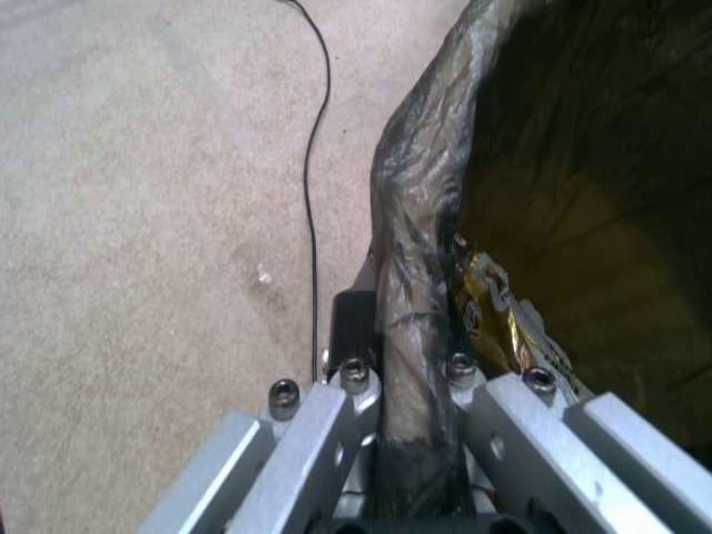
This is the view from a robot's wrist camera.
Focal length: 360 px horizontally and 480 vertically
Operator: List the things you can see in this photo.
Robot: A metal gripper, a dark plastic bag, a gold wrapper, a black cable and a beige floor.
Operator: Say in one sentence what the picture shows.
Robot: The picture shows a gripper's metal fingers holding the rim of a dark plastic bag with a gold wrapper inside, above a beige floor.
Operator: What distance separates the yellow wrapper @ column 489, row 297 from the camera? (Unit: mm) Leave out the unit.
Robot: 283
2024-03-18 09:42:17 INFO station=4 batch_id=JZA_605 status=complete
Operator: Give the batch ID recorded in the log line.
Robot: JZA_605
Operator: Give an estimate of the distance between the surface at column 549, row 255 and the yellow wrapper @ column 489, row 297. (Unit: mm) Leave out the unit.
Robot: 49
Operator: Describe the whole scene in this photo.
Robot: A metal gripper is closed around the edge of a dark, shiny plastic bag, which seems to line an open container on the right. Inside the bag there is a crumpled gold wrapper, among other bits. To the left is a pale beige floor with a thin black cable running across it.
Operator: Tell me how far it is between the surface at column 317, row 111 and the surface at column 211, row 336. (Unit: mm) Leave out the unit.
Robot: 379
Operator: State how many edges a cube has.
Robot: A cube has 12 edges.
Operator: How far away does the surface at column 225, row 367 sit from the point where this was shot? (Unit: mm) Leave out the unit.
Robot: 449
